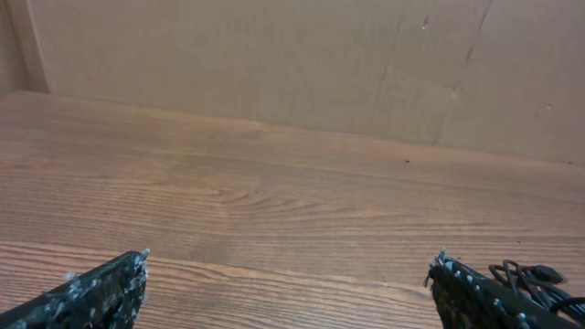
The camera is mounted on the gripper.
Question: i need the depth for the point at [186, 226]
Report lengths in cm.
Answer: Depth: 33.6 centimeters.

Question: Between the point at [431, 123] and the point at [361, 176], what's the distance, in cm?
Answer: The distance is about 24.6 centimeters.

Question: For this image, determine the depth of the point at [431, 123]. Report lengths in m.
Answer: Roughly 0.614 meters from the viewpoint.

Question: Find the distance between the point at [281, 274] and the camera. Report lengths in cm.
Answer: Its depth is about 29.6 centimeters.

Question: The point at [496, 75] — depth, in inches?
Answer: Its depth is about 22.0 inches.

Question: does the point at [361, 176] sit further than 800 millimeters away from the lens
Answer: No.

